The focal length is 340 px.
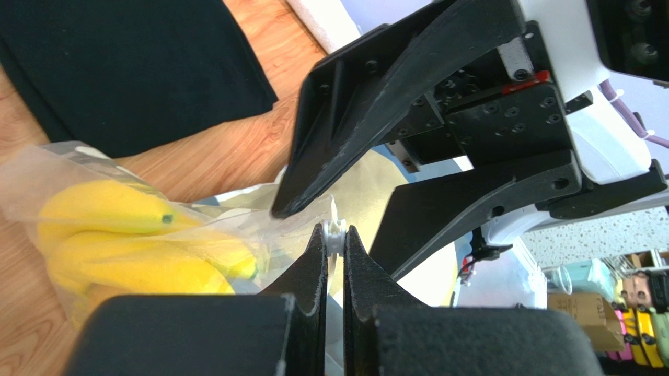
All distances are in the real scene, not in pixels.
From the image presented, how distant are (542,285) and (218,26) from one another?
1178 mm

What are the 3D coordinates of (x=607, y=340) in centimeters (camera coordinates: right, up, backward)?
(212.6, -118.1, -265.8)

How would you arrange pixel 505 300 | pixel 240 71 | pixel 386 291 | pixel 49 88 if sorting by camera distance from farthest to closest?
pixel 505 300
pixel 240 71
pixel 49 88
pixel 386 291

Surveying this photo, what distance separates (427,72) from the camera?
13.1cm

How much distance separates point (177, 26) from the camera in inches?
17.96

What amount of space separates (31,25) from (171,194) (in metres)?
0.214

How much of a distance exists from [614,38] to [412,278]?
33.1 cm

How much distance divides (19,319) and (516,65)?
41.3cm

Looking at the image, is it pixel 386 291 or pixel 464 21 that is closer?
pixel 386 291

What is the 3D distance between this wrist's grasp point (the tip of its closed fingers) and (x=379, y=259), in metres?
0.044

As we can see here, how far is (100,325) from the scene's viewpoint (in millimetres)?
33

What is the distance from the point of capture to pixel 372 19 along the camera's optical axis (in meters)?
0.801

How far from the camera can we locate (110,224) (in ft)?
0.864

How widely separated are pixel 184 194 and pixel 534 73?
1.274 ft

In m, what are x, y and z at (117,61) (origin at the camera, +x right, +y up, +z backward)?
(-0.257, 0.150, -0.390)

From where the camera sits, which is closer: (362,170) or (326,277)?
(326,277)

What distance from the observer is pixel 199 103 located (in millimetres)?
448

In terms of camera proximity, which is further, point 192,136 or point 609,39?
point 192,136

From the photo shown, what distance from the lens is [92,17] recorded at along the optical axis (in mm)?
386

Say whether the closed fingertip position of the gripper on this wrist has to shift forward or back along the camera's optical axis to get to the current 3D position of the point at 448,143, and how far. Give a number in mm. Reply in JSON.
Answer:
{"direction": "forward", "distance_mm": 53}

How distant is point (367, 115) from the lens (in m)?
0.134

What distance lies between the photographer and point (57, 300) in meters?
0.308

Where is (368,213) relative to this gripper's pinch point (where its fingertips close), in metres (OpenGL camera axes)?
(0.035, -0.007, -0.248)

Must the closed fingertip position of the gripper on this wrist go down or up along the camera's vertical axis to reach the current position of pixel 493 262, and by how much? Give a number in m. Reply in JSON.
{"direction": "down", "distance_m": 0.177}

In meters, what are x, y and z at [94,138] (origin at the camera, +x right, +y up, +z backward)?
(-0.253, 0.055, -0.348)

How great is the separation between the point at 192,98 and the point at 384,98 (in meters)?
0.383

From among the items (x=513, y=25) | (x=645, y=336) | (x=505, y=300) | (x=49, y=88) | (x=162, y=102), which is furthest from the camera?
(x=645, y=336)
